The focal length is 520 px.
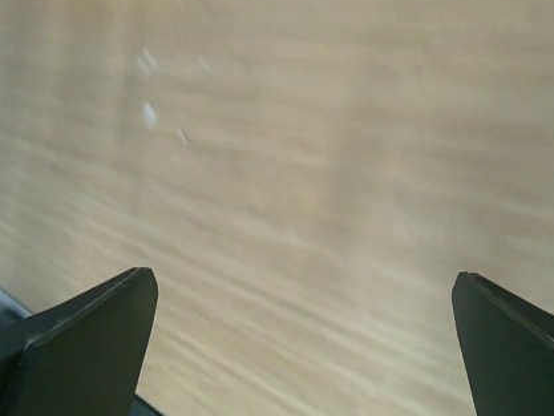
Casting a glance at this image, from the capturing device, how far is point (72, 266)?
0.491 meters

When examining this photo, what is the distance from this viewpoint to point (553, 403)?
0.086 metres

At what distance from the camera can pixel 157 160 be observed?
1.334ft

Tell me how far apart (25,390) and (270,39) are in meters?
0.282

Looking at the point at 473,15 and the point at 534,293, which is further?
the point at 473,15

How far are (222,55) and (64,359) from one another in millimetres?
293

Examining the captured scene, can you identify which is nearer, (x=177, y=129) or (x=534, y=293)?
(x=534, y=293)

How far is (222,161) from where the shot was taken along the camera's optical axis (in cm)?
35.7

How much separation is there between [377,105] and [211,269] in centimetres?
16.3

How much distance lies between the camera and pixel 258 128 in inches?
13.22

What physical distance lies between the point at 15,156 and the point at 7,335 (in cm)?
53.4

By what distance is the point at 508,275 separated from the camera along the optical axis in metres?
0.230

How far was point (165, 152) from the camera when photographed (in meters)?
0.400

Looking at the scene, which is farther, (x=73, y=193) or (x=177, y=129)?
(x=73, y=193)

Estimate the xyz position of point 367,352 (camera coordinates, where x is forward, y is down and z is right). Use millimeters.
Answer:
(278, 79, 49)

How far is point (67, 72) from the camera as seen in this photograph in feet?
1.639

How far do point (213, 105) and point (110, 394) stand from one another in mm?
270

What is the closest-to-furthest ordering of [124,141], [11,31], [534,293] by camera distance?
[534,293]
[124,141]
[11,31]

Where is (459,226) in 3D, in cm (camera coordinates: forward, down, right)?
(24.6, 0.9, 8.8)

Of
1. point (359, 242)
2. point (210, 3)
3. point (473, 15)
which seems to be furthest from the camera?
point (210, 3)

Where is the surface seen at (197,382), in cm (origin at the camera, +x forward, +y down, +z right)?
(37.2, 12.5, -5.7)

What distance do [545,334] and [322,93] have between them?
0.228 metres

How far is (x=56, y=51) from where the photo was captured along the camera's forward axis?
1.691 ft
